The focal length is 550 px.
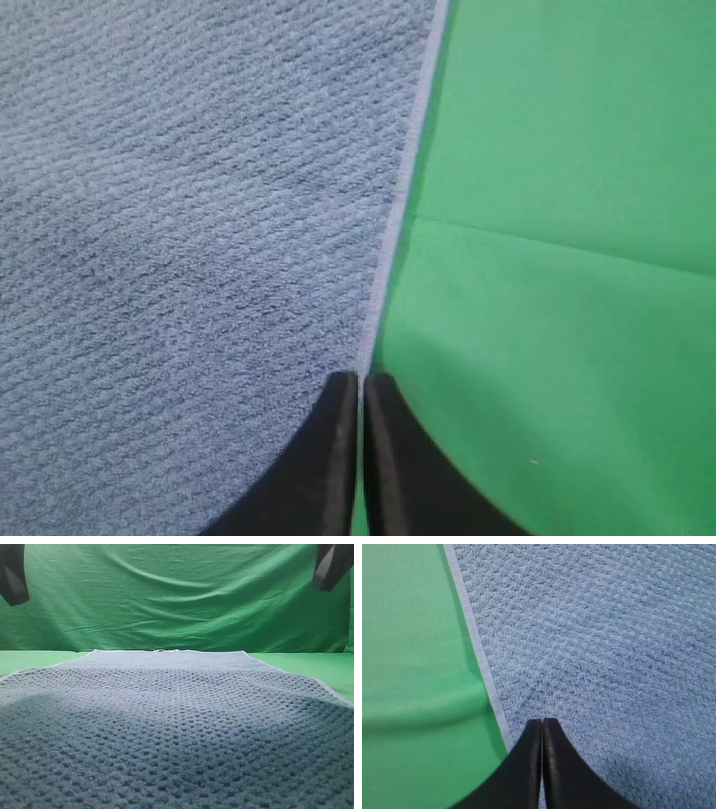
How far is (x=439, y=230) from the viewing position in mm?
277

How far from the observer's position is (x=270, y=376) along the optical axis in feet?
0.871

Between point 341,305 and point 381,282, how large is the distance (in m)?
0.023

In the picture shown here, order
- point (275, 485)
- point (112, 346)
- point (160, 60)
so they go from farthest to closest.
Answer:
point (160, 60)
point (112, 346)
point (275, 485)

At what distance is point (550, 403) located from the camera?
25.8 centimetres

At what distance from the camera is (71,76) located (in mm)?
299

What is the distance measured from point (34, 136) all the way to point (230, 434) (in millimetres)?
180

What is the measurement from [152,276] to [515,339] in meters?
0.178

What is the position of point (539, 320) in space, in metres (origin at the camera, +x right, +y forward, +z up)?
(0.086, 0.265, -0.032)

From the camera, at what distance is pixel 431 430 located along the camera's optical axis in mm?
262

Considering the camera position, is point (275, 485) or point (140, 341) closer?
point (275, 485)

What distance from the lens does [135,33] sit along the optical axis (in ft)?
1.007

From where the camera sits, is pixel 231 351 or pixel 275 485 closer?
pixel 275 485

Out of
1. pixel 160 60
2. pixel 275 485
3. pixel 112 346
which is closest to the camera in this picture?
pixel 275 485

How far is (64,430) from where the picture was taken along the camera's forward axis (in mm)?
266

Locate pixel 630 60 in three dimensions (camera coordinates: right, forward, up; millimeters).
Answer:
(138, 281, 98)

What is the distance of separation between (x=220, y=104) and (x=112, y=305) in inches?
4.60

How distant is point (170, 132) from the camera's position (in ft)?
0.952

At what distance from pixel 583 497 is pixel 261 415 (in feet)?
0.496

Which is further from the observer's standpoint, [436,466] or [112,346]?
[112,346]

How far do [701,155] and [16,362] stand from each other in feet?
1.114

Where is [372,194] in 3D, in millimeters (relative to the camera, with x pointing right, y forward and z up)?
(8, 278, 30)

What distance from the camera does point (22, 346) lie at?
0.260 metres
